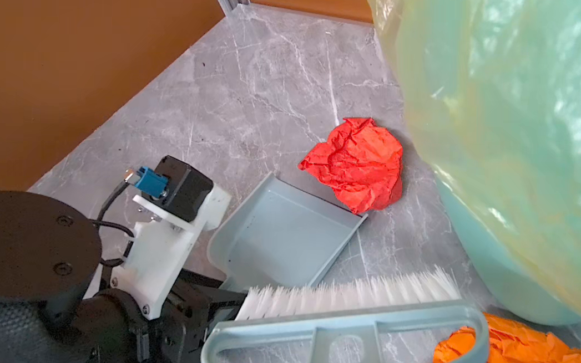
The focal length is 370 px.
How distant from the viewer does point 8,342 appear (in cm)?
15.8

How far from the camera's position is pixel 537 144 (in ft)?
0.233

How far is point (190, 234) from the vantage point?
26.2 cm

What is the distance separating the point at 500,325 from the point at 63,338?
25.6 cm

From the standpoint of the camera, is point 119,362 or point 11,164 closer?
point 119,362

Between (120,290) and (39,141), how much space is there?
1.440 ft

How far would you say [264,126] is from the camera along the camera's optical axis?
49.4cm

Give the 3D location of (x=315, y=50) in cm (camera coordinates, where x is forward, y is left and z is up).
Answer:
(55.8, -4.1, 18.3)

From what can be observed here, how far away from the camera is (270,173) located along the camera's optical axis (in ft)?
1.435

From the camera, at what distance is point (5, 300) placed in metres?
0.156

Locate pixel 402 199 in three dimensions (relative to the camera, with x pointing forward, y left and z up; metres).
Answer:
(0.359, -0.112, -0.017)

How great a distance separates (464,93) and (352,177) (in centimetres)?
27.5

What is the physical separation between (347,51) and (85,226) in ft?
1.394

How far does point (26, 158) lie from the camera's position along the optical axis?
0.603m

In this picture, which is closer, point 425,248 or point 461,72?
point 461,72

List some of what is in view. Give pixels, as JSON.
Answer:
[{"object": "small brush", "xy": [347, 312]}]

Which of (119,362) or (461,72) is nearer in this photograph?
(461,72)

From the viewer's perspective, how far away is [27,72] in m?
0.578
